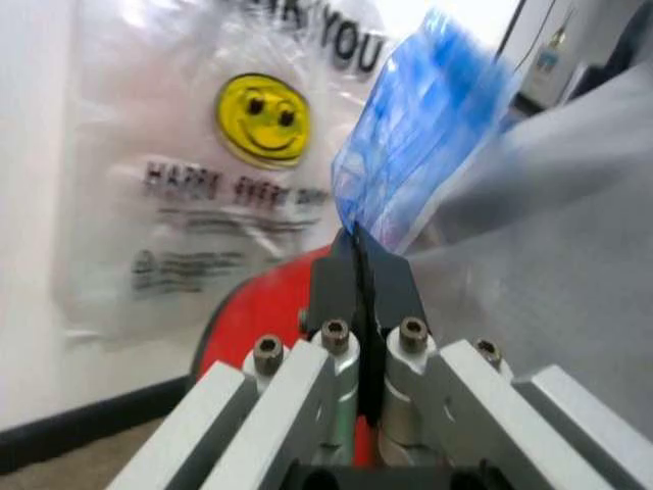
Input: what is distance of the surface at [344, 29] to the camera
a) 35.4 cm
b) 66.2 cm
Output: a
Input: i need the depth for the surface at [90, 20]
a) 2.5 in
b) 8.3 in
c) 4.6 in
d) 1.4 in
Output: b
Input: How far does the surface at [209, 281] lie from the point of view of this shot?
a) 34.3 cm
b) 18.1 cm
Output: a
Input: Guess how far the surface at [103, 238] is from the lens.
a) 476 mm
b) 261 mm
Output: b
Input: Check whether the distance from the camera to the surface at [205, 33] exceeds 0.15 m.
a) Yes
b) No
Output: a
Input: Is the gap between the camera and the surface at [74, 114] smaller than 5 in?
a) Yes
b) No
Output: b
